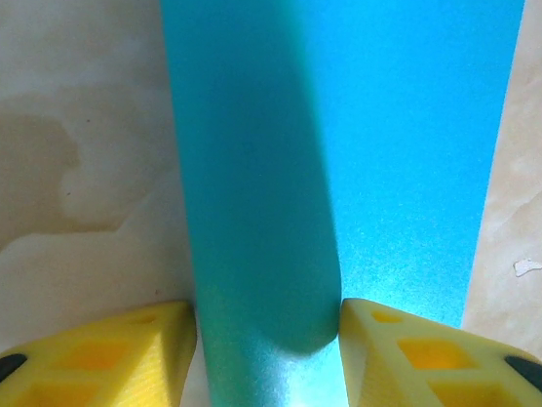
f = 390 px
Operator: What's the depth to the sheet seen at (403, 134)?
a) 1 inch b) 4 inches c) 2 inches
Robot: b
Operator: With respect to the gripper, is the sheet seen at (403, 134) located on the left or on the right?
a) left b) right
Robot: b
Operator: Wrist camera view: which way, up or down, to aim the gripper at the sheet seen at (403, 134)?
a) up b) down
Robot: a
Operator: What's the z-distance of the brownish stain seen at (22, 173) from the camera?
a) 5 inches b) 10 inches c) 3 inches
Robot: c
